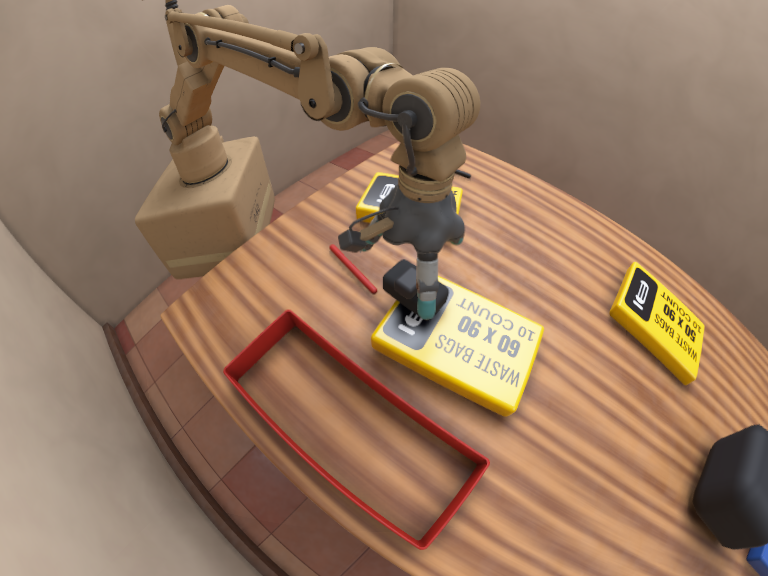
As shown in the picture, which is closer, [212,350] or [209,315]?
[212,350]

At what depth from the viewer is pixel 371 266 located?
721mm

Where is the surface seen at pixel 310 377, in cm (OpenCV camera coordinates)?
(-14.0, 17.0, 56.3)

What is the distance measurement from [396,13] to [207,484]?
3.25 meters

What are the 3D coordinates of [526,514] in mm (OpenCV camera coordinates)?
(250, 398, 402)

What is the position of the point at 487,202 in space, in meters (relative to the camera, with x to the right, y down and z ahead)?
(0.309, -0.255, 0.868)

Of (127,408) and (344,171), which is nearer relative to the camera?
(127,408)

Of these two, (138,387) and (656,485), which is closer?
(656,485)

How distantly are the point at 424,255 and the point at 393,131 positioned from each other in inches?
5.53

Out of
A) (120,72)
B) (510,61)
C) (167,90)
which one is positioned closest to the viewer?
(120,72)

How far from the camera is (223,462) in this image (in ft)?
3.53

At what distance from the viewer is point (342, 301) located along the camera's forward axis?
0.66m

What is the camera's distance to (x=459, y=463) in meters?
0.47

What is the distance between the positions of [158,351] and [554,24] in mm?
3032

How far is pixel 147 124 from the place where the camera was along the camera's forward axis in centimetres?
107.2

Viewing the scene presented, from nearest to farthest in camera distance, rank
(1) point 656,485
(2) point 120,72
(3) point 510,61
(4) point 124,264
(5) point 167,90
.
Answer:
(1) point 656,485, (2) point 120,72, (5) point 167,90, (4) point 124,264, (3) point 510,61

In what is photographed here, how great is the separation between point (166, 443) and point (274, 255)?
42.57 inches

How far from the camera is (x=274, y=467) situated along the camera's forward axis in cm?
108.6

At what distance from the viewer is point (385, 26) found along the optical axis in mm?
1841

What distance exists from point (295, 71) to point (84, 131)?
146.1cm

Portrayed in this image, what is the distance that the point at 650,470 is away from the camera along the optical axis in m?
0.41

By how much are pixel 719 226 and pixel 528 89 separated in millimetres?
1676

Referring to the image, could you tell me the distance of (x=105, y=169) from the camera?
1001 millimetres
